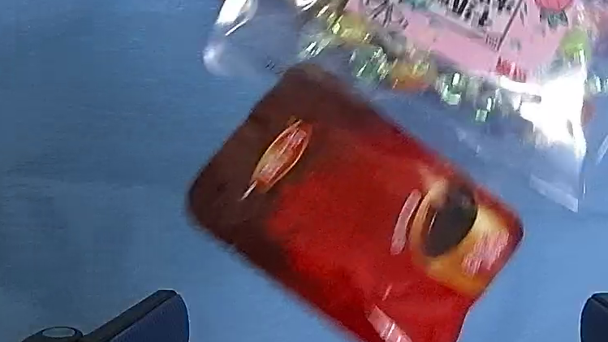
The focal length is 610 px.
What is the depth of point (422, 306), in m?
0.216
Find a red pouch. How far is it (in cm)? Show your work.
Pixel: (352, 234)
Endpoints: (236, 130), (474, 305)
Span in the image = sqrt((474 - 236)^2 + (305 - 130)^2) = 295 px
True span ≈ 11.0 cm
Distance from the camera = focal length * true span / span in the image = 610 * 11.0 / 295 = 22.7 cm
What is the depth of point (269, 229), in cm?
21.1
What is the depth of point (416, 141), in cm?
23.1
